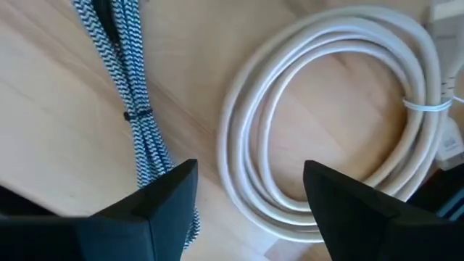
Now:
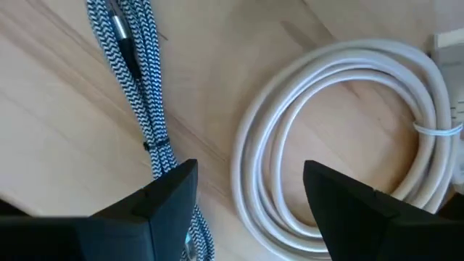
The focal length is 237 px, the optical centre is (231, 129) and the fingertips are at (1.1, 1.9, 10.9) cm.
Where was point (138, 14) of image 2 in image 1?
out of view
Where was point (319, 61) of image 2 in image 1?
[310, 29]
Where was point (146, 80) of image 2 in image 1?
[124, 45]
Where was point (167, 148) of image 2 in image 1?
[149, 119]
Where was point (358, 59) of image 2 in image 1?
[351, 28]
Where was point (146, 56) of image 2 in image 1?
[125, 18]
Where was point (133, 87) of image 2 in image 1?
[110, 51]
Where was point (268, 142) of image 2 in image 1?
[255, 116]
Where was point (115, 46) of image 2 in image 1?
[88, 3]
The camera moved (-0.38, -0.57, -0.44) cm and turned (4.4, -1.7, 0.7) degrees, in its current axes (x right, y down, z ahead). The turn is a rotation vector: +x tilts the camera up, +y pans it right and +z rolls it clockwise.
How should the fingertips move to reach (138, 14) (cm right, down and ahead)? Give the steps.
Same point in image 1: out of view, so can't triangulate
Depth ≈ 10.7 cm
Right of the camera = (x - centre x) × depth / focal length = (138 - 231) × 10.7 / 237 = -4.2 cm
Down from the camera = (y - centre y) × depth / focal length = (14 - 129) × 10.7 / 237 = -5.2 cm
Offset = (right, down, depth) - fingertips = (-4.2, -5.2, 10.7) - (1.1, 1.9, 10.9) = (-5.3, -7.1, -0.2) cm
Is that point where the fingertips would close? no
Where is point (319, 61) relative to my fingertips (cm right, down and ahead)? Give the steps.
Same point in image 1: (310, 29)
Lens distortion: small
Without the rotation = (310, 29) rotated by (-4.4, 1.7, -0.7) degrees = (314, 48)
Parallax in y = 48 - 61 = -13 px
Pixels from centre = 48 - 129 = -81 px
Depth = (focal length × move down - pixels from centre × move ahead) / parallax = (237 × (-0.57) - (-81) × (-0.44)) / (-13) = (-135.09 - 35.64) / (-13) = -170.73 / (-13) = 13.1 cm
Right of the camera = (x - centre x) × depth / focal length = (319 - 231) × 13.1 / 237 = 4.9 cm
Down from the camera = (y - centre y) × depth / focal length = (61 - 129) × 13.1 / 237 = -3.8 cm
Offset = (right, down, depth) - fingertips = (4.9, -3.8, 13.1) - (1.1, 1.9, 10.9) = (3.8, -5.7, 2.2) cm
Is that point where the fingertips would close? no
